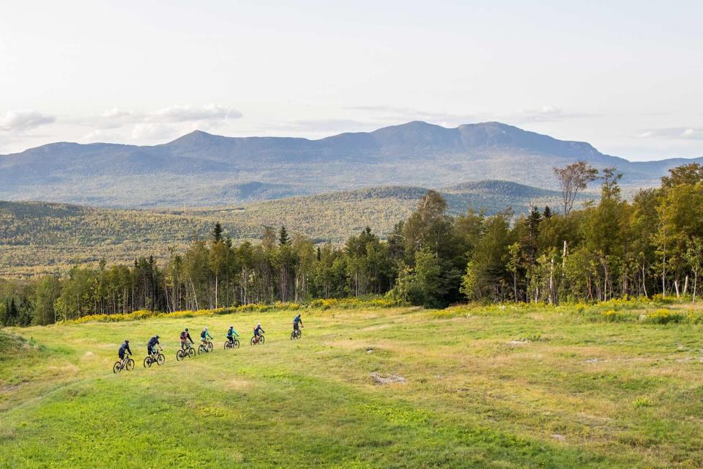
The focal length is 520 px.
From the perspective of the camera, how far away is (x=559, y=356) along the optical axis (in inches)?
1082

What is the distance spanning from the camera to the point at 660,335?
2950cm

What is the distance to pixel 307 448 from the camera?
56.3 feet

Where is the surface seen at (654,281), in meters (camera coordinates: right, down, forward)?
(37.08, 5.78, 64.00)

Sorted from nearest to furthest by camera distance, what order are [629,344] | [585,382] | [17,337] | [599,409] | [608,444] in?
1. [608,444]
2. [599,409]
3. [585,382]
4. [629,344]
5. [17,337]

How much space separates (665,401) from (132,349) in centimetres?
3747

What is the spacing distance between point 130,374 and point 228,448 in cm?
1584

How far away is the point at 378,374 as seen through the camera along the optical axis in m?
26.7

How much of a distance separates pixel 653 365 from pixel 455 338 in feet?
45.9

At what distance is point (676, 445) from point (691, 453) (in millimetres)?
650

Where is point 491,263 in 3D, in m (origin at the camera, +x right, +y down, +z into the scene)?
(17.72, 3.67, 66.38)

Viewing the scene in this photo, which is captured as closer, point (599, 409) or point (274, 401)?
point (599, 409)

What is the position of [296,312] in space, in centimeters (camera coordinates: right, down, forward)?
(-726, 1037, 6950)

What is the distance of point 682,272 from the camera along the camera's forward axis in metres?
55.9

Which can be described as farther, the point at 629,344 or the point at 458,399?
the point at 629,344

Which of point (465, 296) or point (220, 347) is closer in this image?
point (220, 347)

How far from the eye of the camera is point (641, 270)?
58.9 meters

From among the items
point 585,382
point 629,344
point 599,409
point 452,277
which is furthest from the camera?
point 452,277

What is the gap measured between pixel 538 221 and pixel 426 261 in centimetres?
1494

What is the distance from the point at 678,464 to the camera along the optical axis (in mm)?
14172

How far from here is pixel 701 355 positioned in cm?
2458

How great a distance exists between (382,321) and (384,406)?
31.6 meters

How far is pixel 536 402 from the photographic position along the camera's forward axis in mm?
20250
